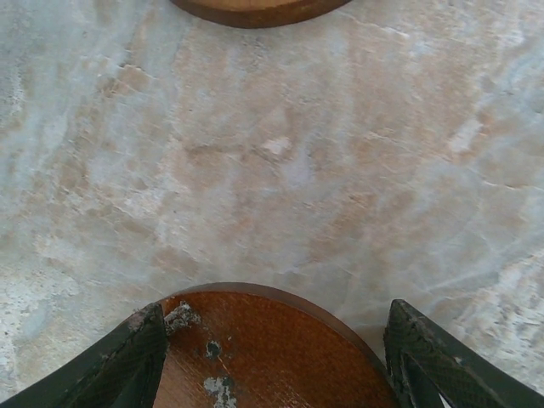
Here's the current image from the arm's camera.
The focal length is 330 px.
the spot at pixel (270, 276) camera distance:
10.4 centimetres
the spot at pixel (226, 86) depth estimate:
10.7 centimetres
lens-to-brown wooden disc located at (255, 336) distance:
9.2 centimetres
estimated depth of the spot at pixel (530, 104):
9.0 centimetres
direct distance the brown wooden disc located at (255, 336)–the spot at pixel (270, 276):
1.9 centimetres
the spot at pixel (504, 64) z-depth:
9.2 centimetres
